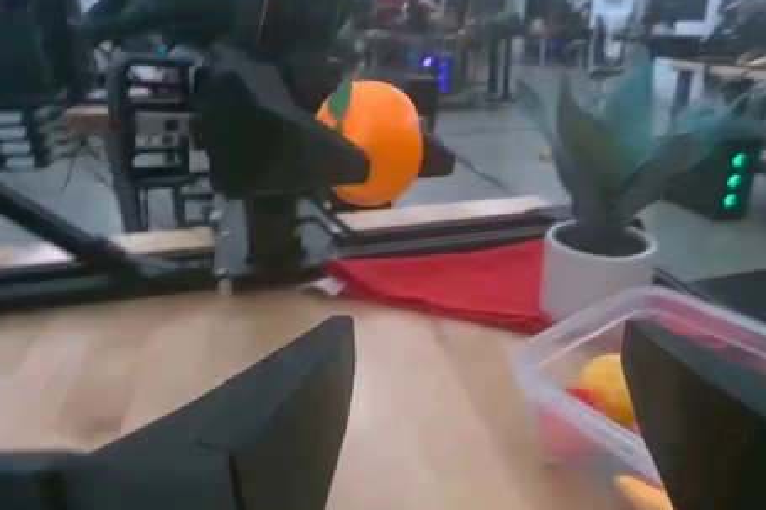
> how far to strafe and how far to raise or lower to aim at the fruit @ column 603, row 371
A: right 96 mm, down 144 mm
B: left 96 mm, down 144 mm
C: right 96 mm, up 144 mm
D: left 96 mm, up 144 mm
A
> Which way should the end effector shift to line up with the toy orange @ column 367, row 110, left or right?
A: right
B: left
B
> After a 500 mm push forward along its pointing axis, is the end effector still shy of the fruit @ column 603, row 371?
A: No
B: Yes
A
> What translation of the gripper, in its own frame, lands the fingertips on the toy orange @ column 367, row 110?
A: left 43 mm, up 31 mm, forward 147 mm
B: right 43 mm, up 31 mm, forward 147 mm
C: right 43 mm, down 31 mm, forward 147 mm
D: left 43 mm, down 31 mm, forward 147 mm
A
